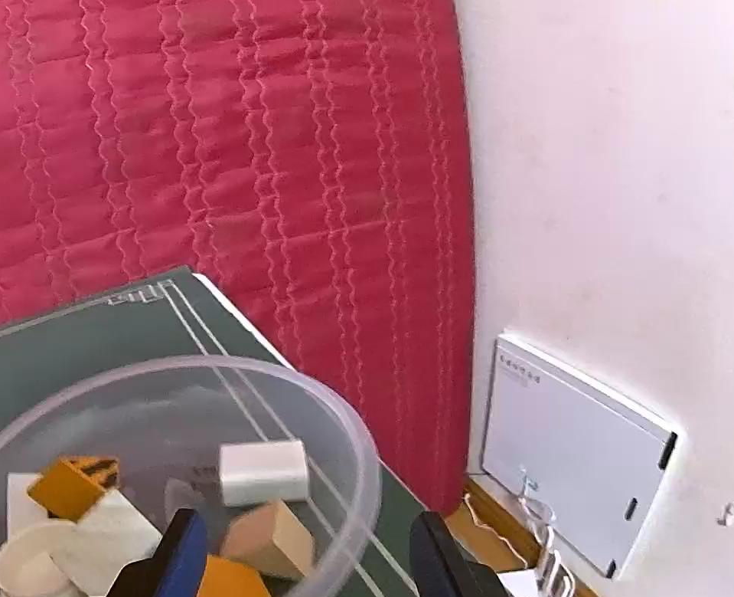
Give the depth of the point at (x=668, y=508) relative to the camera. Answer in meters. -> Looks like 0.577 meters.
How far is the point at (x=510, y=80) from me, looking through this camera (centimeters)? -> Roughly 71.2 centimeters from the viewpoint.
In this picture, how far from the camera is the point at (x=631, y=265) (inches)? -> That's 24.1 inches.
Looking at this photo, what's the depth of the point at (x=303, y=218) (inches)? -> It's roughly 26.6 inches from the lens.
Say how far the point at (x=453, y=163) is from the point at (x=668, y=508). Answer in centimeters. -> roughly 66.2 centimeters
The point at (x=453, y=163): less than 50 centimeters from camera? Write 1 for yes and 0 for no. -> 0
